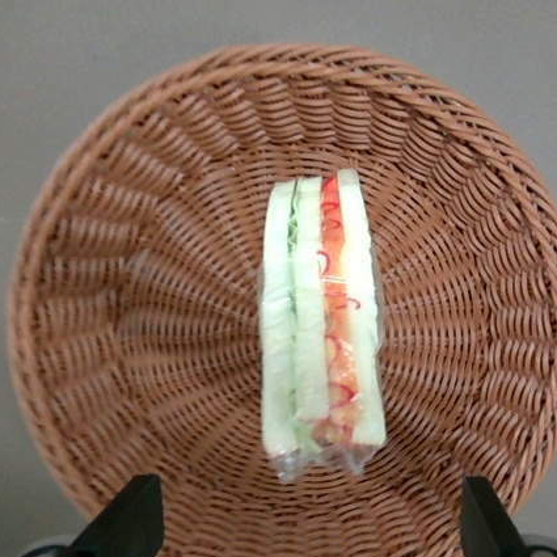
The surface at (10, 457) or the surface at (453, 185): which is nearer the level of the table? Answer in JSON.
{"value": "surface at (10, 457)"}
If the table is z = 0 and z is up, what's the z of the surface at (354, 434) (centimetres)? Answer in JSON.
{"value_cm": 12.0}
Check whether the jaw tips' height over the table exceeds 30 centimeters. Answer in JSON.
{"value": false}
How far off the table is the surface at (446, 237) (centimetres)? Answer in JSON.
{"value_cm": 1.5}
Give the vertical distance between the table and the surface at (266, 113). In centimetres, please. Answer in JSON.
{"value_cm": 3.2}
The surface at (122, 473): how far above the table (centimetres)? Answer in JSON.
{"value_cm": 3.5}
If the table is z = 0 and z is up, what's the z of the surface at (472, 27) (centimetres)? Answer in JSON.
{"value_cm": 0.0}
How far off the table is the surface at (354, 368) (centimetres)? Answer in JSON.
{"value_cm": 10.9}
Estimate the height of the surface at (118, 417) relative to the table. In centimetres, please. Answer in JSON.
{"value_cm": 2.1}
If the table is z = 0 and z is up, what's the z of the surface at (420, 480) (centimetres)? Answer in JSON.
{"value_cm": 1.8}
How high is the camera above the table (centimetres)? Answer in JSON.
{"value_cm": 31.0}
